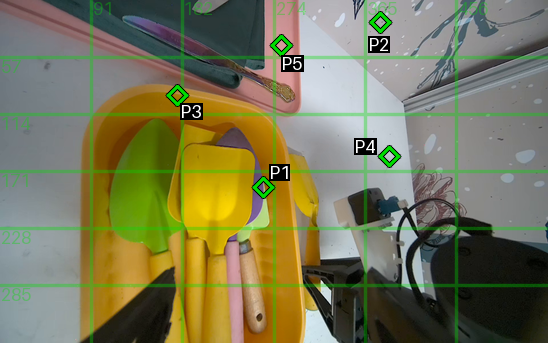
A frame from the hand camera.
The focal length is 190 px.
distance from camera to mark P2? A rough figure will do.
45 centimetres.
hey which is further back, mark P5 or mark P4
Mark P4.
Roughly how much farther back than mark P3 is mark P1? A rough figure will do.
6 centimetres.
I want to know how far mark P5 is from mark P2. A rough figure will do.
30 centimetres.
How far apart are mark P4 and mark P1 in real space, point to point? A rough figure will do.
47 centimetres.
